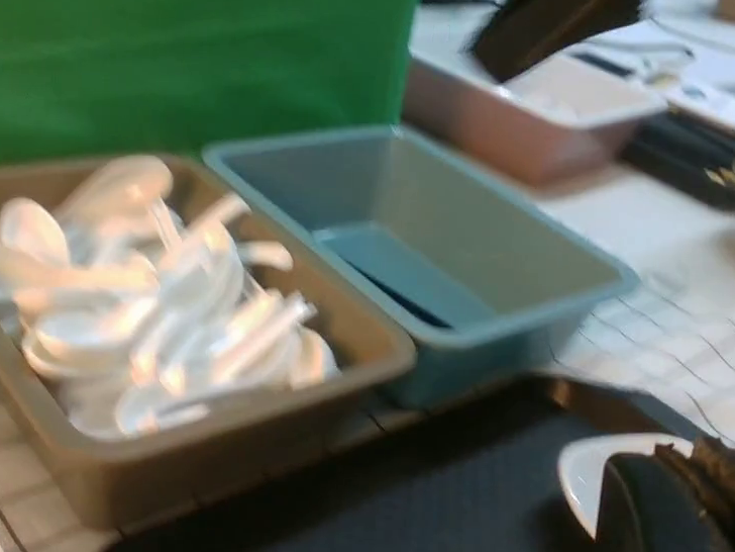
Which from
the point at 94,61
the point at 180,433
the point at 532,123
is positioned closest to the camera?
the point at 180,433

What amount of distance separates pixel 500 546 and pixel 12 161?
0.433 metres

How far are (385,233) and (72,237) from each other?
341 mm

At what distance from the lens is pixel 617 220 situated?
1.047m

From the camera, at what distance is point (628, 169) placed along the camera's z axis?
1200 mm

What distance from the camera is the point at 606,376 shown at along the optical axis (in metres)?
0.752

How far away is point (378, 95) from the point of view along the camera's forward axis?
87.8 cm

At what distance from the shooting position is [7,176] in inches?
25.47

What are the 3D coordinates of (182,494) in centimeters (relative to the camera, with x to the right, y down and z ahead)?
(-10.9, 12.9, 53.2)

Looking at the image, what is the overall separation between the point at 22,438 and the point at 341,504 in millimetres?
206

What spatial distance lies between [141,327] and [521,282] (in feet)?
1.239

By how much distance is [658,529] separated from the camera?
0.315 ft

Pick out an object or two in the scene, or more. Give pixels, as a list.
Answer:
- pinkish bin (527, 115)

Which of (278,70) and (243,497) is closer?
(243,497)

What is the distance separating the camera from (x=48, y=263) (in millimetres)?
611

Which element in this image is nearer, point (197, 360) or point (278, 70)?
point (197, 360)

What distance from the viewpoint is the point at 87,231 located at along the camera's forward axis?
2.215 ft

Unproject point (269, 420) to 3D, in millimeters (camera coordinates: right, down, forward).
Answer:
(-55, 80, 502)
